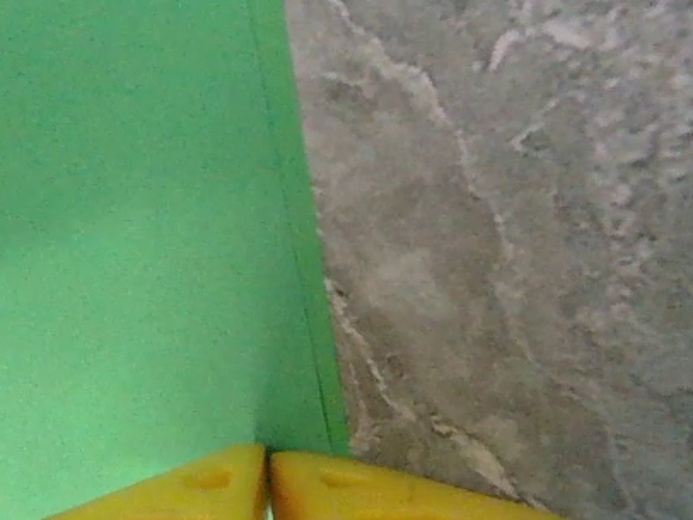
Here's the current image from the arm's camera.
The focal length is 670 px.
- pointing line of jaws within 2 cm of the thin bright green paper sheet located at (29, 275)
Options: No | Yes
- No
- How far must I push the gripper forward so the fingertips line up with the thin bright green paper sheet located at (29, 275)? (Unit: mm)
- 13 mm
